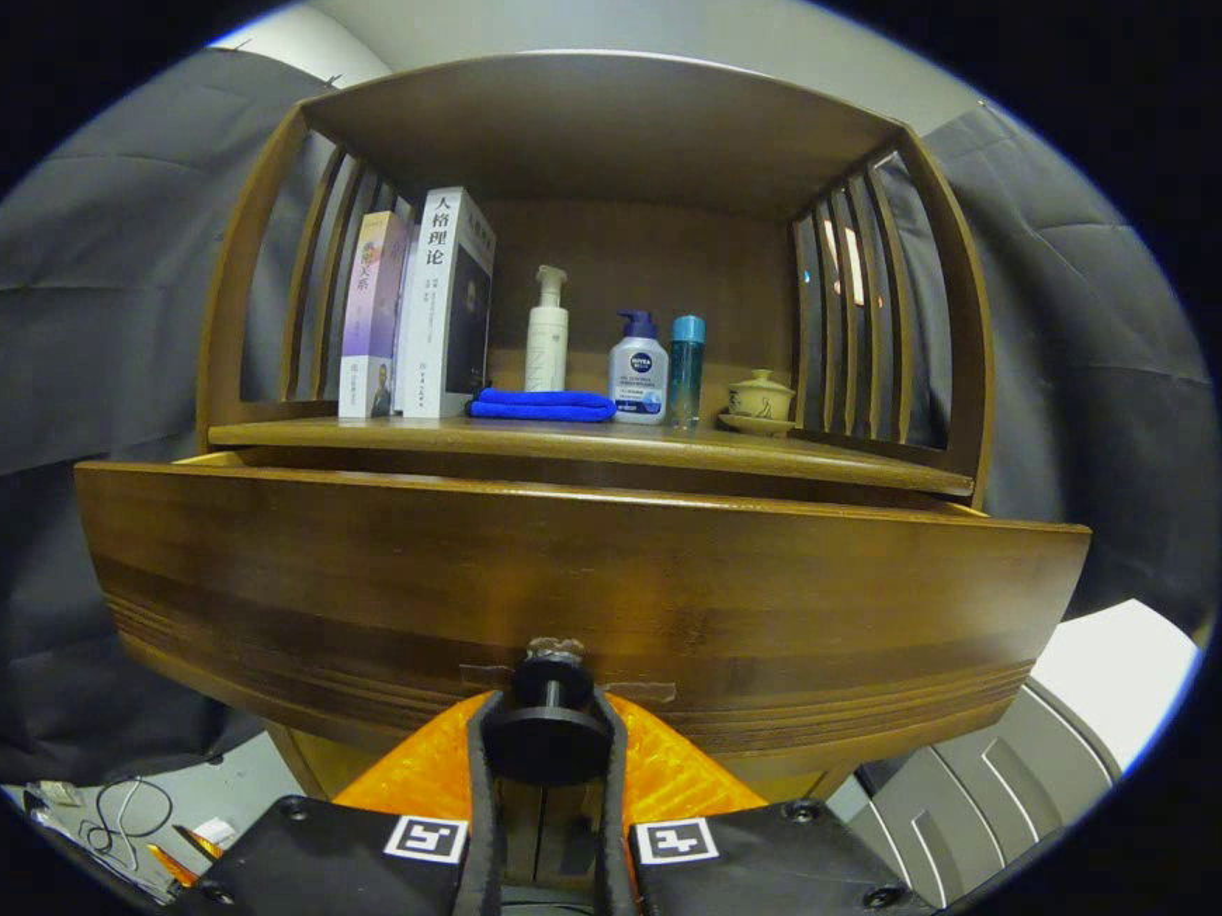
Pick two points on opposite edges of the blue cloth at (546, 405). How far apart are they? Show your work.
Actual size ≈ 13.5 cm
Edge pixels: (472, 402), (614, 408)
Apparent size = √((614 - 472)² + (408 - 402)²) = 142 px
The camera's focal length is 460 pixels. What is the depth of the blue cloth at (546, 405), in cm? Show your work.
Distance = focal length · actual size / apparent size = 460 · 13.5 / 142 = 43.7 cm
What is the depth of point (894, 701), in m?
0.151
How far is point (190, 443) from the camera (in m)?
0.662
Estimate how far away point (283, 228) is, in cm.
68.0
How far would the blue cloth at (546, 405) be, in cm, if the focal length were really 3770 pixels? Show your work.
Distance = focal length · actual size / apparent size = 3770 · 13.5 / 142 = 358.4 cm
